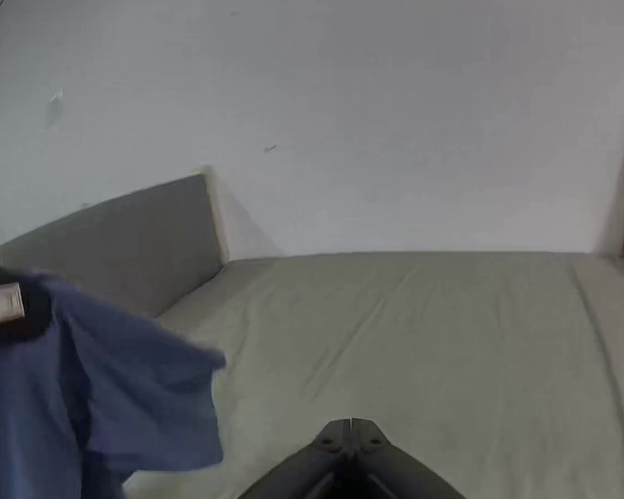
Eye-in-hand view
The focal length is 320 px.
the spot at [486, 263] camera depth (cm)	83.2
distance from camera to the spot at [474, 63] (cm)	77.6
the spot at [183, 128] vs the spot at [591, 479] farther	spot at [183, 128]
